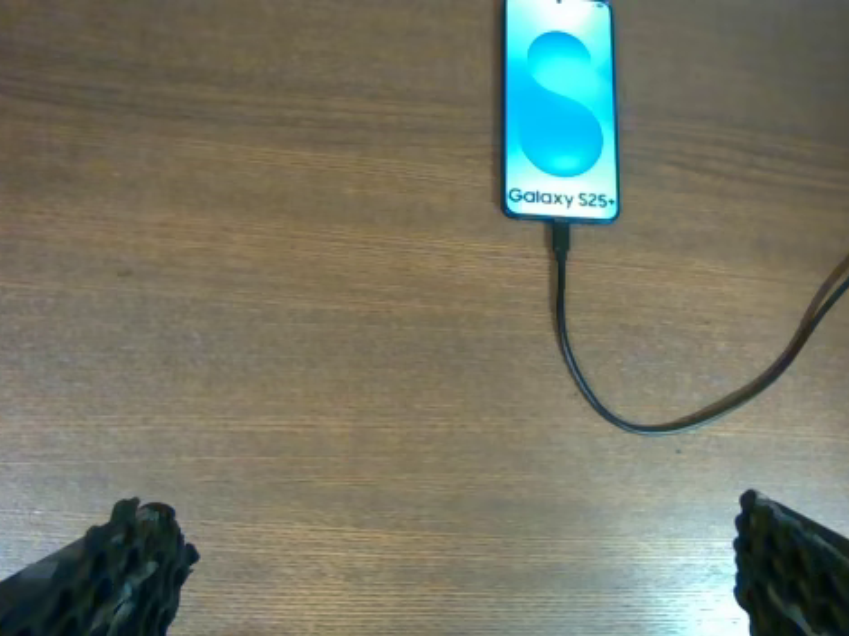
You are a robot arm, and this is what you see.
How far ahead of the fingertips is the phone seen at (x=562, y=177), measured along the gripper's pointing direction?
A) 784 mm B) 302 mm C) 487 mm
B
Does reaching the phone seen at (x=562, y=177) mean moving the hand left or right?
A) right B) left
A
